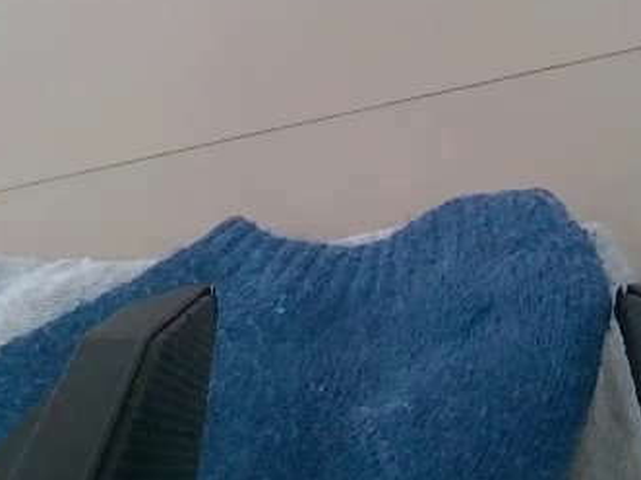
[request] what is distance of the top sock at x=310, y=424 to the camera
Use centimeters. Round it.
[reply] It's about 12 centimeters away.
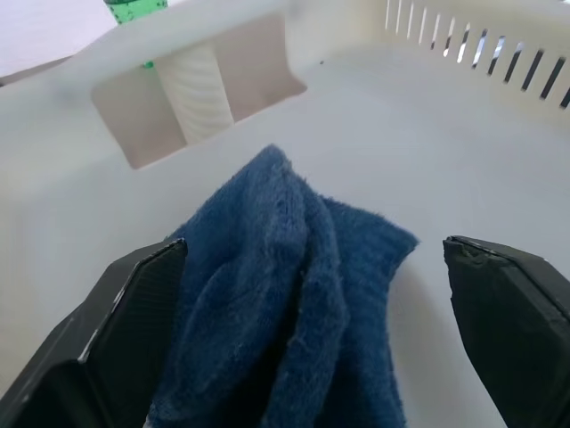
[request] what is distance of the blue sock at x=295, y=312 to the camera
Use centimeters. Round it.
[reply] It's about 8 centimeters away.
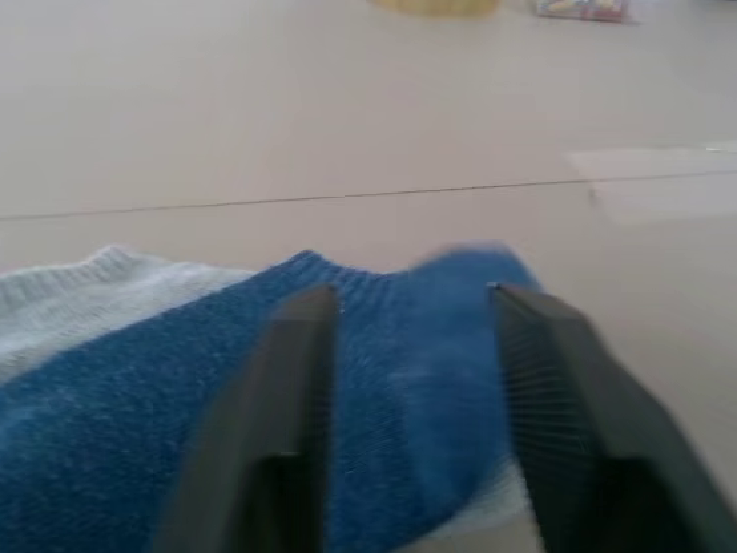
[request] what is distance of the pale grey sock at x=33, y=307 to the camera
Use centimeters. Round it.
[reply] It's about 15 centimeters away.
